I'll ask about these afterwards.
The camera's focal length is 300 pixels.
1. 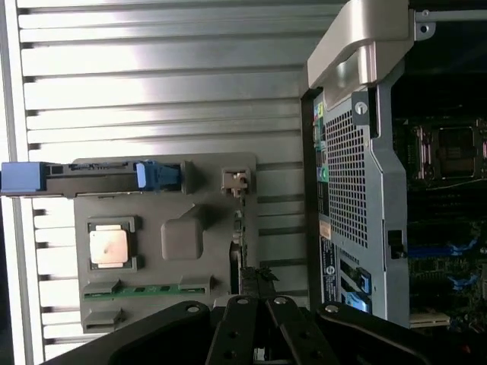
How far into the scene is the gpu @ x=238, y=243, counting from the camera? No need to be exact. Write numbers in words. Two hundred eighty-nine millimetres.
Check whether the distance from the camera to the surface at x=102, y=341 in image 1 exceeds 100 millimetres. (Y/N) N.
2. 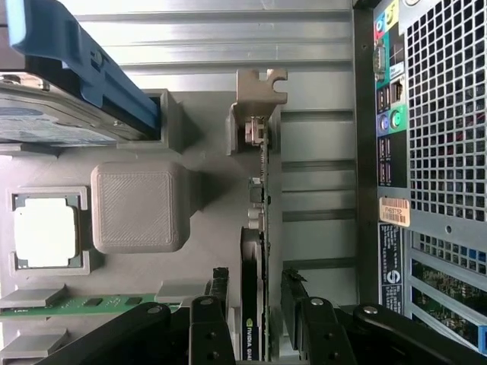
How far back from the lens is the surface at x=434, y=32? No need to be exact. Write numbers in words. One hundred fifty-eight millimetres.
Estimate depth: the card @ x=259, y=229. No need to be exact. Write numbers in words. One hundred sixty millimetres.
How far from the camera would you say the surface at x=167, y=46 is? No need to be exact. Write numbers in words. Two hundred thirty-five millimetres.
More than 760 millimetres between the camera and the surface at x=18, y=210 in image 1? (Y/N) N.
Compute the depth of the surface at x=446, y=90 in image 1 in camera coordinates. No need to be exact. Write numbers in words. Three hundred fifty millimetres.
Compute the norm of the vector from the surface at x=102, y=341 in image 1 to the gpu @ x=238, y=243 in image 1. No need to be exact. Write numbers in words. Two hundred twelve millimetres.
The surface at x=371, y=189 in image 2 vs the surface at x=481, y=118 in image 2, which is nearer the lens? The surface at x=481, y=118 in image 2.
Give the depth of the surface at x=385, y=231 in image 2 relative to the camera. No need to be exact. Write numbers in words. Two hundred twenty-seven millimetres.
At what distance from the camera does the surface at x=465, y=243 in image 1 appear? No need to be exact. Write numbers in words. Three hundred fifty-one millimetres.
